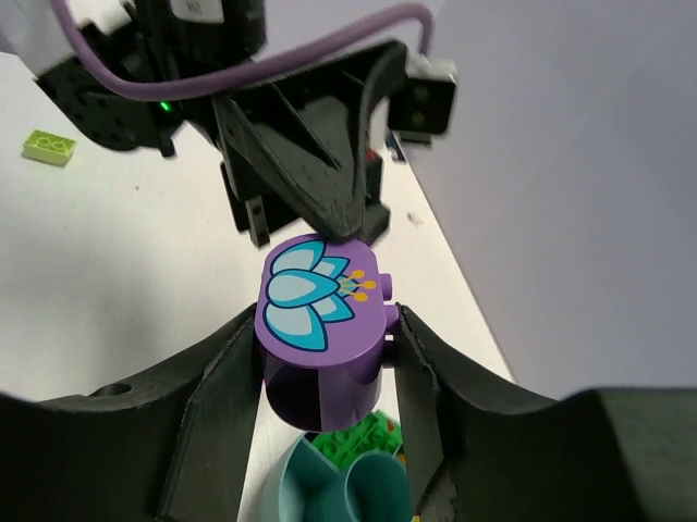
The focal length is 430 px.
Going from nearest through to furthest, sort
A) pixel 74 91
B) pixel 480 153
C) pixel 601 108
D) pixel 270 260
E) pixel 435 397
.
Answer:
pixel 435 397
pixel 270 260
pixel 74 91
pixel 601 108
pixel 480 153

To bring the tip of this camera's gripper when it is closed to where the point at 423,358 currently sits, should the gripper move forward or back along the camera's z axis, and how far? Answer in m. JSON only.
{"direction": "back", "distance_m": 0.053}

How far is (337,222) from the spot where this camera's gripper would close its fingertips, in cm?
3.3

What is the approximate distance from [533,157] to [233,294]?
455mm

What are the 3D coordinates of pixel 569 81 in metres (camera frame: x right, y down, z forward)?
(0.292, -0.248, 0.560)

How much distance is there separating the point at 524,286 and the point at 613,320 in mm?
135

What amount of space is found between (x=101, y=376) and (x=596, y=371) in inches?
21.66

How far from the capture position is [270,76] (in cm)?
17.8

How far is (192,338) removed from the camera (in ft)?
1.53

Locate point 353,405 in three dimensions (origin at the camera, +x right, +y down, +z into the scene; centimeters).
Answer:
(0.1, 4.3, 13.2)

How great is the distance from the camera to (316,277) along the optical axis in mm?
138

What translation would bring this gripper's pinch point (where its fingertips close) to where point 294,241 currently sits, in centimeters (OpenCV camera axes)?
(-1.3, -2.6, 0.3)

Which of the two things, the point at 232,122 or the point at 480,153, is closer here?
the point at 232,122

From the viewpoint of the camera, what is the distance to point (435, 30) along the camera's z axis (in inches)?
31.91

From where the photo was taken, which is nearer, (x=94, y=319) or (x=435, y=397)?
(x=435, y=397)

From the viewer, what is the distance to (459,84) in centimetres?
74.7

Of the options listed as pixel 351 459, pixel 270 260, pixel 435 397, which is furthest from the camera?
pixel 351 459

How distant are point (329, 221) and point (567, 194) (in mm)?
505

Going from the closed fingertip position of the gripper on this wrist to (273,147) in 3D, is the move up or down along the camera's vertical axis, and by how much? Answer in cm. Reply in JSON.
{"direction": "up", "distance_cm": 6.5}

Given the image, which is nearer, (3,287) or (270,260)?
(270,260)

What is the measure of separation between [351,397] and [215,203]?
521 millimetres

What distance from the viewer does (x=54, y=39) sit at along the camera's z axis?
24.3 cm

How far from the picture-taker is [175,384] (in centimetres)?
7.9

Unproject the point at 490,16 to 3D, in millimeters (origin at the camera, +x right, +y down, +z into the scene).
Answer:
(230, -408, 686)

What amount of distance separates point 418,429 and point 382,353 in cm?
3.3

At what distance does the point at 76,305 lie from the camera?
1.436ft

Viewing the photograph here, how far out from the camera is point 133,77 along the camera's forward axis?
0.26m
